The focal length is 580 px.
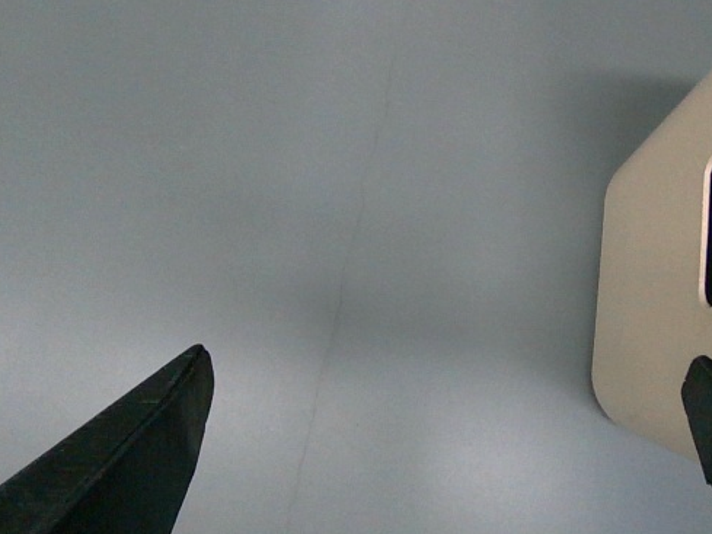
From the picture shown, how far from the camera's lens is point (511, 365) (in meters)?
0.428

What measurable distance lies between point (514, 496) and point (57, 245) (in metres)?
0.402

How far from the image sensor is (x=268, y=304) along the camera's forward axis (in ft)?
1.479

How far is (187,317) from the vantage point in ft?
1.492

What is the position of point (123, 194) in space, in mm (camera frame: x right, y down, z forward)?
(-188, -59, 480)

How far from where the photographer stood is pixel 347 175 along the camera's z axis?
1.527 feet

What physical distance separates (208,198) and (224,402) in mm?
160

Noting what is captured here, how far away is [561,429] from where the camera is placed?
41.7 cm

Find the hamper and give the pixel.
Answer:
(670, 269)

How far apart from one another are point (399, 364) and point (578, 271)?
0.156 meters

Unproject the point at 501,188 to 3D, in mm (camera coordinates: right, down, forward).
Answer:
(116, -62, 455)

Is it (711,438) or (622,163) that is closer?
(711,438)

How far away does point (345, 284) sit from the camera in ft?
1.472

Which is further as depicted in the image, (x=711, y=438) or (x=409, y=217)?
(x=409, y=217)

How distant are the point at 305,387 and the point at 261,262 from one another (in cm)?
10.2

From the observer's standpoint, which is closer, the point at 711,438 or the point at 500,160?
the point at 711,438

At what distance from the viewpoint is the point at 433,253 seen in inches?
17.64

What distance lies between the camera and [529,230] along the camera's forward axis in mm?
448
